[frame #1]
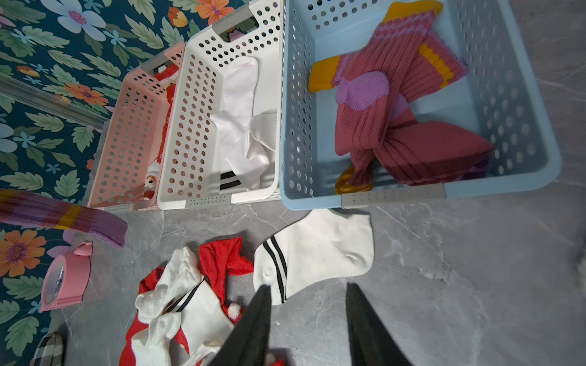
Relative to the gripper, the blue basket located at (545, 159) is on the right.
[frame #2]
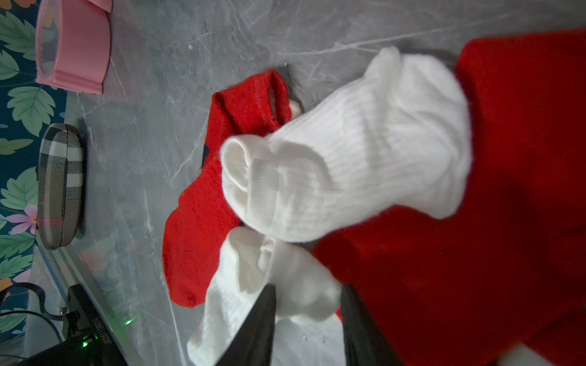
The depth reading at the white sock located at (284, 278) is 4 in.
